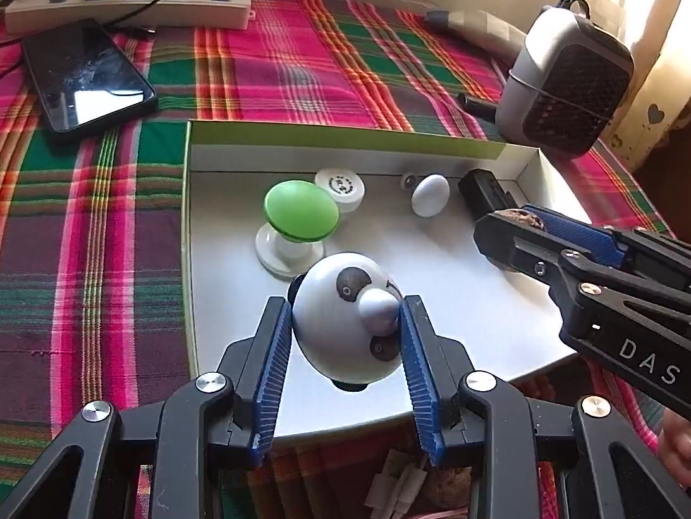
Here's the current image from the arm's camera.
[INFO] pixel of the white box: (471,316)
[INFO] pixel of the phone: (88,82)
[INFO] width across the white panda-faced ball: 3.6 cm
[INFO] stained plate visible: no
